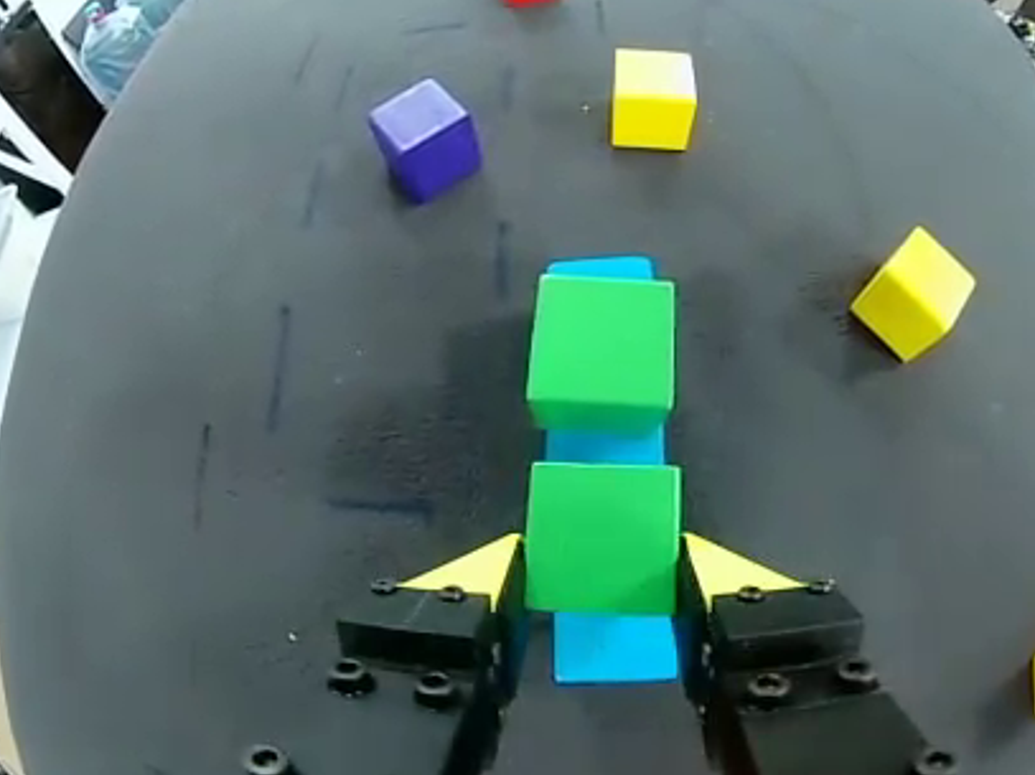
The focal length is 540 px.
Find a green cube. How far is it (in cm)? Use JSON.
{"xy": [601, 519], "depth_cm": 9.6}
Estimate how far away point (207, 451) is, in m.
0.16
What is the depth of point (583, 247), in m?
0.19
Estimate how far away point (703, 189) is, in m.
0.20
